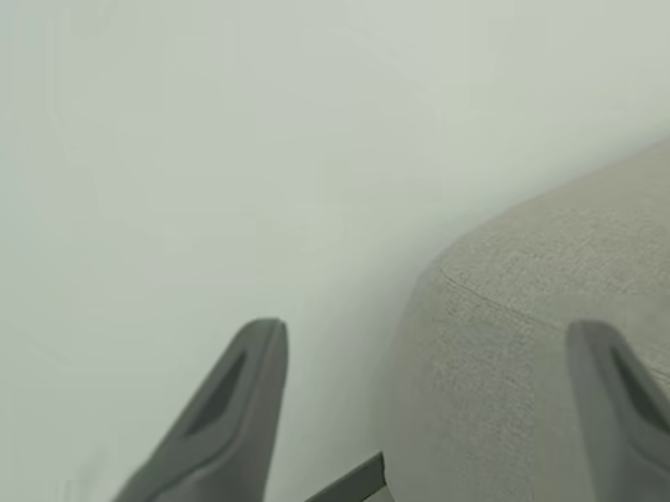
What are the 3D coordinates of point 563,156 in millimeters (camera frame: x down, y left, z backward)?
(-102, -251, -749)

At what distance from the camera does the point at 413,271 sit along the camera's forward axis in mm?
663

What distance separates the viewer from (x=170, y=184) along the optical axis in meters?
0.485

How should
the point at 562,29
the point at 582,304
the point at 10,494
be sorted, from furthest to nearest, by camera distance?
the point at 562,29 > the point at 10,494 > the point at 582,304

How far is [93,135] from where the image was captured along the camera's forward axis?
17.52 inches

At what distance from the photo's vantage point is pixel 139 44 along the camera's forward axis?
44.0 cm

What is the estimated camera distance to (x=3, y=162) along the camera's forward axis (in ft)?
1.382

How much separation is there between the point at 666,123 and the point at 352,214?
517 millimetres

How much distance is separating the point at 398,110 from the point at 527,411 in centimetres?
27.4

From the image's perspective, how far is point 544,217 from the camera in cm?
51.4

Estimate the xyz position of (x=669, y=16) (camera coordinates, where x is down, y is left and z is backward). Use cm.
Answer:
(-27.7, -39.4, -78.4)

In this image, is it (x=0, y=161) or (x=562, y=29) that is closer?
(x=0, y=161)

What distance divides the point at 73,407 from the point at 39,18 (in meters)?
0.250

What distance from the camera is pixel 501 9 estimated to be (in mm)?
611

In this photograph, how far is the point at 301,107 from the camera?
0.525m

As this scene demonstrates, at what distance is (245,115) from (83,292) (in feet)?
0.512

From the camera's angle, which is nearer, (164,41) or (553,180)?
(164,41)

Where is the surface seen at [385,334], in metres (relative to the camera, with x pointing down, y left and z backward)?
(0.080, -0.050, -0.671)

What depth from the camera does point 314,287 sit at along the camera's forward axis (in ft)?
1.945

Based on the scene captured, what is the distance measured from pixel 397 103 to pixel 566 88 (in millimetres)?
235

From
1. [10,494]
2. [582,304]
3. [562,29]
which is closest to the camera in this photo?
[582,304]

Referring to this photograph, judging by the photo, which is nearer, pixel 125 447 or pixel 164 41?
pixel 164 41

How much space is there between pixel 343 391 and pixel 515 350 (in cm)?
26.2
